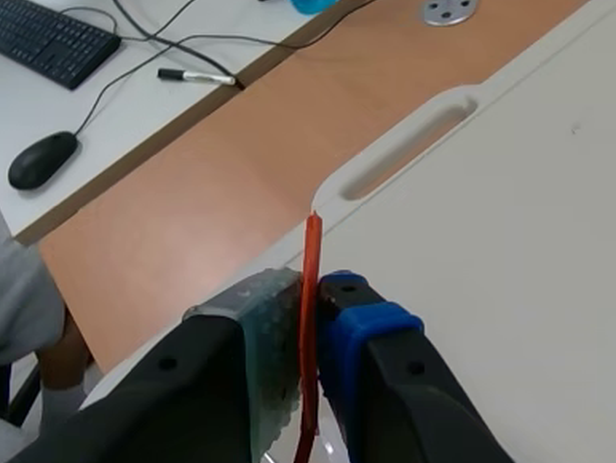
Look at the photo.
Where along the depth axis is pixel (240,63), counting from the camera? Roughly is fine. It's about 0.89 m away.
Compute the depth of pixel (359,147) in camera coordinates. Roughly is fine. 0.72 m or so.
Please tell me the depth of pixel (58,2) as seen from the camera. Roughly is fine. Around 1.20 m.
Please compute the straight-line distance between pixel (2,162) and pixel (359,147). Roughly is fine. Looks like 0.55 m.
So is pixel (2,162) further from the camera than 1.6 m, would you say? no
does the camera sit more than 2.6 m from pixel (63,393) no
